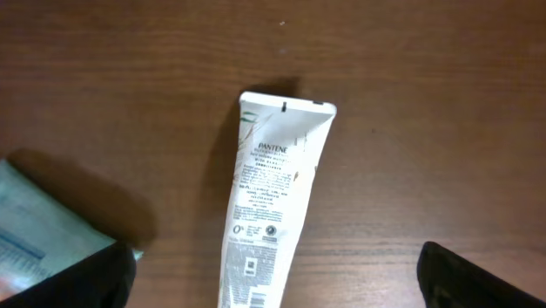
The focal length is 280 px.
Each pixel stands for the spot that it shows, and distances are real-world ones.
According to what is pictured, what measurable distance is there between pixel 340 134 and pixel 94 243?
210mm

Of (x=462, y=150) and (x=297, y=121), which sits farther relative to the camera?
(x=462, y=150)

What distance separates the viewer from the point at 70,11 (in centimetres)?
20.2

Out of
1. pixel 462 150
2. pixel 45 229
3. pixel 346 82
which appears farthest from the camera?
pixel 462 150

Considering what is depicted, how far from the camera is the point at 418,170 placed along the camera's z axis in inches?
10.36

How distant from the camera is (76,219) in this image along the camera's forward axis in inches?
8.31

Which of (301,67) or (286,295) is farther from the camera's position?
(286,295)

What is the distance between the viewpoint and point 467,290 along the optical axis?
2.78 inches

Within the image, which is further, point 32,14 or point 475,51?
point 475,51

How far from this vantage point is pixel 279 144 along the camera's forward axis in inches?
7.64

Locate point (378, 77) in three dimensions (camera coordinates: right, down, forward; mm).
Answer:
(91, -67, 245)

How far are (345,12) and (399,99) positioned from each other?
88mm

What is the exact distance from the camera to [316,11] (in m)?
0.23

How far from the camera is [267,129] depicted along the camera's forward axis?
19.3 centimetres

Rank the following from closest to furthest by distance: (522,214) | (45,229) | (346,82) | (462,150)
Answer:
1. (45,229)
2. (346,82)
3. (462,150)
4. (522,214)

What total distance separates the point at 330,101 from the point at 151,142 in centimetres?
15.1

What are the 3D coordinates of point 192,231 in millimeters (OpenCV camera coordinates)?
(-68, 65, 238)

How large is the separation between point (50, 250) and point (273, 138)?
166 millimetres

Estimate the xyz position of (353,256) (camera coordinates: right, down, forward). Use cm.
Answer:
(7.6, 9.7, 26.5)

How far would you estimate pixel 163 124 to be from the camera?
0.22 meters

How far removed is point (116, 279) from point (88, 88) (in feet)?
0.58

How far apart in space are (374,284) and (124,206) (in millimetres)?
239

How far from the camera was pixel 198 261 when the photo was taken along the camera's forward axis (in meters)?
0.24
